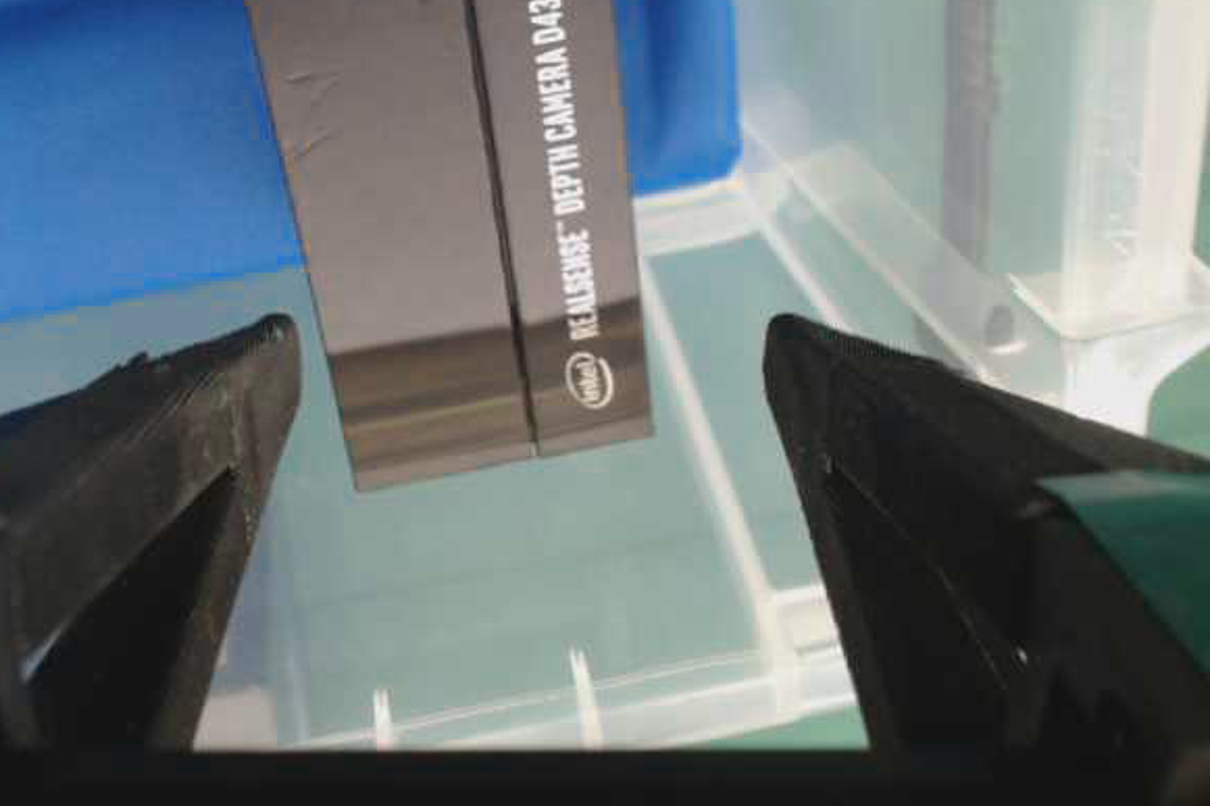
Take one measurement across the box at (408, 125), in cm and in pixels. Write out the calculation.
Actual size: about 5.2 cm
Edge pixels: (279, 149), (619, 87)
Apparent size = sqrt((619 - 279)^2 + (149 - 87)^2) = 346 px
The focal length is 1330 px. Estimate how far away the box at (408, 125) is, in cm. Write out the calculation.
Depth = focal length * actual size / apparent size = 1330 * 5.2 / 346 = 20.0 cm
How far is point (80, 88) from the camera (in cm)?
28.3
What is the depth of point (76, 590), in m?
0.10
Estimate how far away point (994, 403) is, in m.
0.12
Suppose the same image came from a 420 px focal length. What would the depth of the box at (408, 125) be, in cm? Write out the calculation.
Depth = focal length * actual size / apparent size = 420 * 5.2 / 346 = 6.3 cm
